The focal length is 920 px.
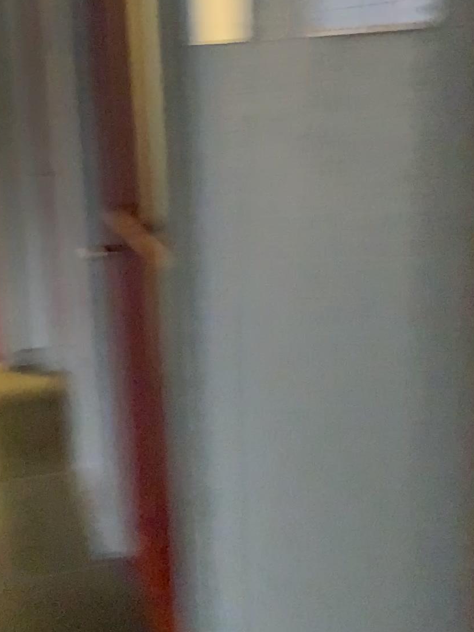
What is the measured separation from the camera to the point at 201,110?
3.39 feet

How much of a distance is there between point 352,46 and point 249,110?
22 cm

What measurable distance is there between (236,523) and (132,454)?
0.51 meters

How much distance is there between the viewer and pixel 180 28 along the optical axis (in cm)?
106

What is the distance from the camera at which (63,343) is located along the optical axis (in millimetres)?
2709

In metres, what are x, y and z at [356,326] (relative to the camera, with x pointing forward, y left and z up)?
(0.76, -0.10, -0.01)

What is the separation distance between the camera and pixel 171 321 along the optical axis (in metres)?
1.26

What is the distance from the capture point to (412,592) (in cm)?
67

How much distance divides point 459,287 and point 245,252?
33 cm

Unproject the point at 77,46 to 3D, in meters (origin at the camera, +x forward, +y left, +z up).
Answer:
(1.96, 0.35, 0.59)

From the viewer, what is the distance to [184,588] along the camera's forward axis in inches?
54.3

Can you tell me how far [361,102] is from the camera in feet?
2.31

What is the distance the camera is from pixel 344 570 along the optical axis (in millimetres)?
805

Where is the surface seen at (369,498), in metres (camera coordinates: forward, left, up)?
(0.75, -0.11, -0.14)

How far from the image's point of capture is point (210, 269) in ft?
3.52
